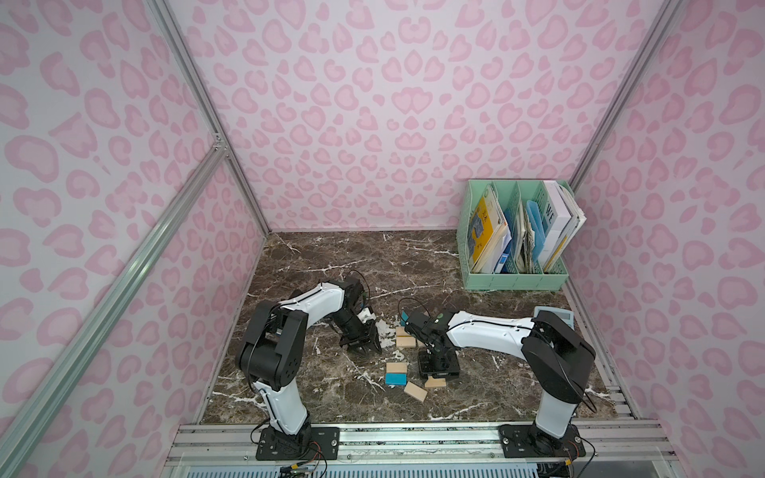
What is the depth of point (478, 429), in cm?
77.9
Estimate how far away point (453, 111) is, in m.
0.921
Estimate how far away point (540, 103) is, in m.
0.896
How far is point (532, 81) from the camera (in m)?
0.850
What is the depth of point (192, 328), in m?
0.846
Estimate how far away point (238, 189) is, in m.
1.070
